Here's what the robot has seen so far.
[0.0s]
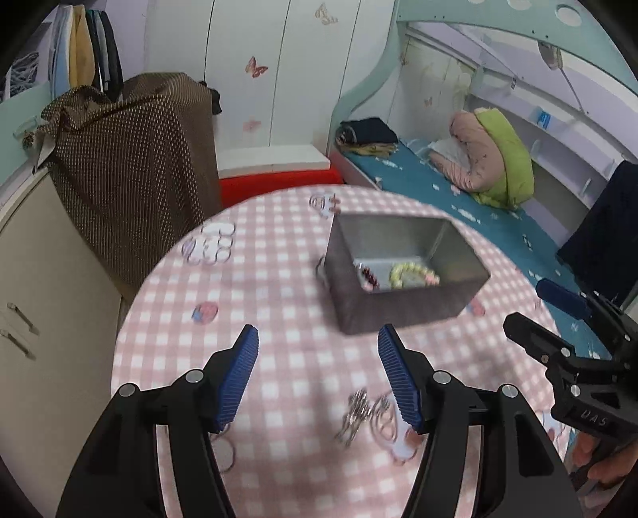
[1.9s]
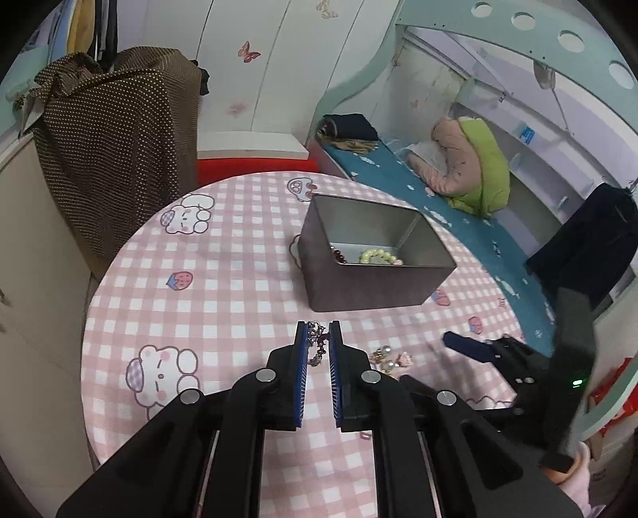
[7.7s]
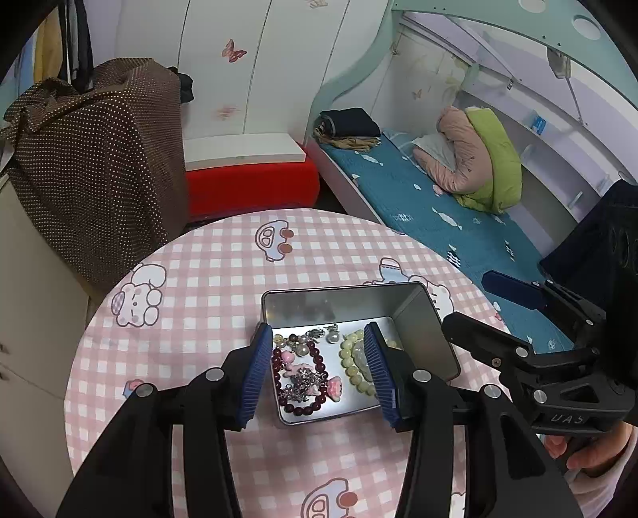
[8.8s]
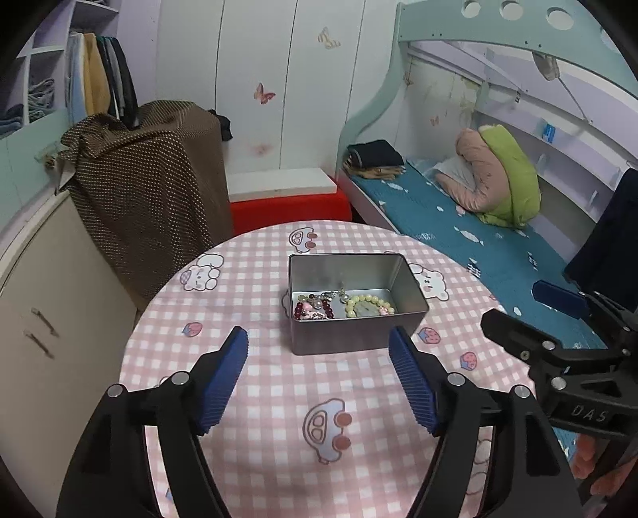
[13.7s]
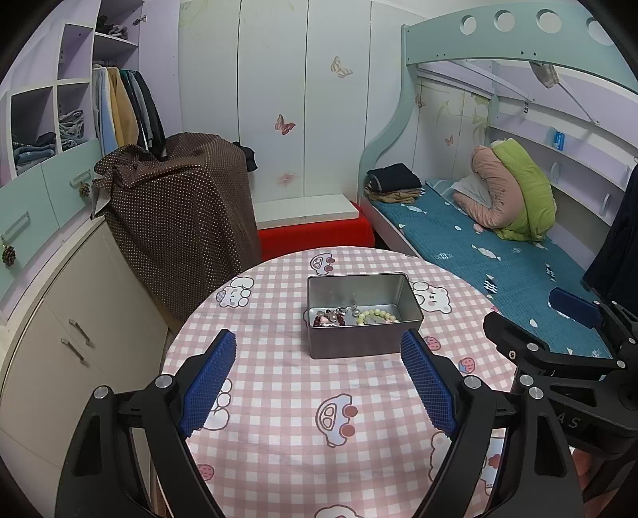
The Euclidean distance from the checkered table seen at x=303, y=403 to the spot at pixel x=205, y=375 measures 22 cm.
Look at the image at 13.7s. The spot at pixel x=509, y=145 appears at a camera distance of 106 cm.
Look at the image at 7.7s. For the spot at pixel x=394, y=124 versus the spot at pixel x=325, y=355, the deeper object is the spot at pixel x=394, y=124.
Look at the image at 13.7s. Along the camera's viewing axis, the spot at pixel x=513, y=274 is 89 cm out.
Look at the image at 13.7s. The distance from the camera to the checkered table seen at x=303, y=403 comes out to 26 cm.
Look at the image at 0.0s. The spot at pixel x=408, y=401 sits 7 cm from the camera.
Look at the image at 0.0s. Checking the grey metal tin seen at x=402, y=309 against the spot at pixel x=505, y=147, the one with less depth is the grey metal tin seen at x=402, y=309.
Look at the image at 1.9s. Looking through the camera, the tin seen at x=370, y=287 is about 22 cm away.
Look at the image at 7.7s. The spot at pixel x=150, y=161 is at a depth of 49 cm.
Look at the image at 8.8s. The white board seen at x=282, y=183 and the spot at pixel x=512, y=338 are 137 cm apart.
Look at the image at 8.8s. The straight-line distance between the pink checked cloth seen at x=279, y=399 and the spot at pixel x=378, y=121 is 167 cm.
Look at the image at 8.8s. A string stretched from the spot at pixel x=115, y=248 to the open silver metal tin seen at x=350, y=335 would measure 95 cm.
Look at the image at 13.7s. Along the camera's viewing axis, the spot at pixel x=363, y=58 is 111 cm out.
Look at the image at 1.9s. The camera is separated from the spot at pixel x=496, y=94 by 119 cm.
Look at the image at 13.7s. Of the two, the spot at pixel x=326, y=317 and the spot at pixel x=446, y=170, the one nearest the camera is the spot at pixel x=326, y=317.
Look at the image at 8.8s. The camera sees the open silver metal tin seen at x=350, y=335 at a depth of 24 cm.
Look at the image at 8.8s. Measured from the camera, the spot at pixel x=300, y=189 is 130 cm away.
